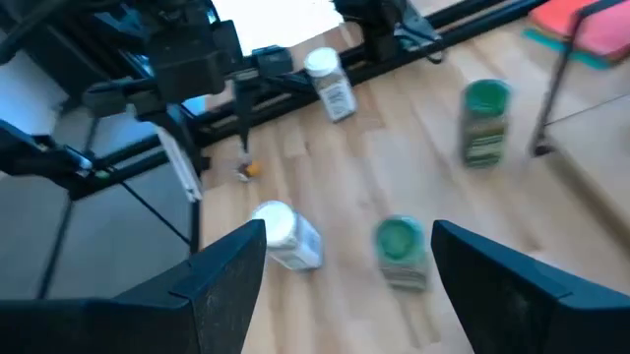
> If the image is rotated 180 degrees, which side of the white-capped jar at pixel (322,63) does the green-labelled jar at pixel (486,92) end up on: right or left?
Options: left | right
left
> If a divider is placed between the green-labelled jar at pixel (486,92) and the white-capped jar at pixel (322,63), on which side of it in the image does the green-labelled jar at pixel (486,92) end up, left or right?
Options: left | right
right
